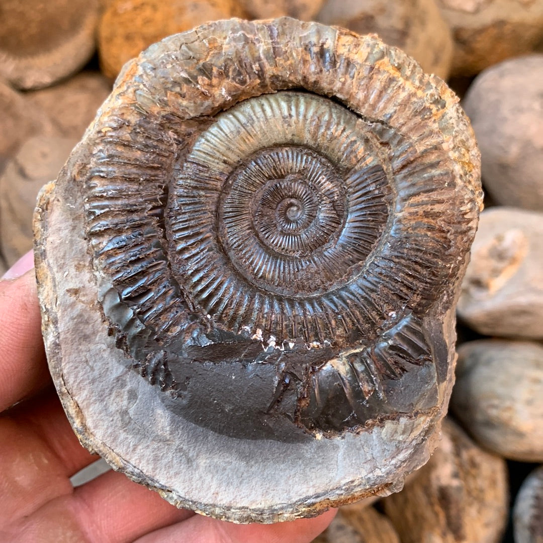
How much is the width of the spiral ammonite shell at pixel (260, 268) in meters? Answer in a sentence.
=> The span of the spiral ammonite shell at pixel (260, 268) from edge to edge is 0.076 metres.
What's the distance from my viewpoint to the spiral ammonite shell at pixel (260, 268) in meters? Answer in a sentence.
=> In this image, the depth of the spiral ammonite shell at pixel (260, 268) is roughly 0.148 metres.
